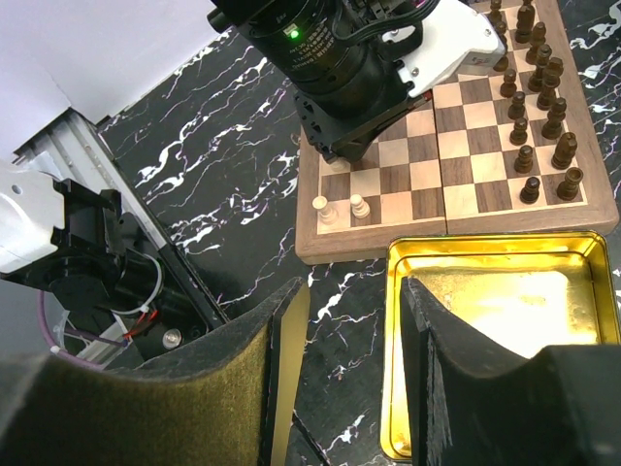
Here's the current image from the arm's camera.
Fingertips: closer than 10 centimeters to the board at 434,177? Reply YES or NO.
NO.
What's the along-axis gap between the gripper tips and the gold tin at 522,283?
Approx. 11.8 centimeters.
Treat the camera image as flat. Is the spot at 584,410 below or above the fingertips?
In the camera image, the spot at 584,410 is below the fingertips.
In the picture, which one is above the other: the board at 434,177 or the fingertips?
The board at 434,177 appears above the fingertips in the picture.
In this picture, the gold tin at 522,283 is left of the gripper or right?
Going by the photo, right.
